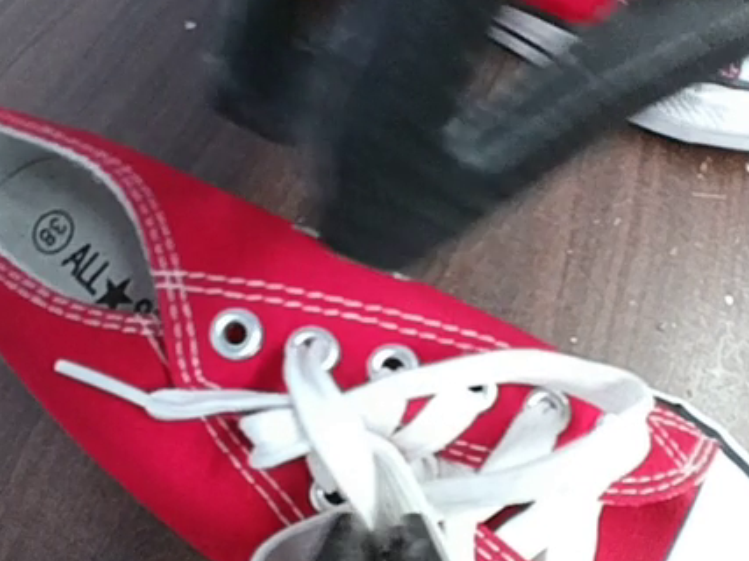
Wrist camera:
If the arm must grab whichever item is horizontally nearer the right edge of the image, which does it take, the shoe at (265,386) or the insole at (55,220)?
the shoe
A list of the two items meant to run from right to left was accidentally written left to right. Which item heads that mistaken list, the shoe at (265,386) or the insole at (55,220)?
the insole
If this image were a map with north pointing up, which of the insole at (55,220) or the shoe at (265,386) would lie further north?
the insole
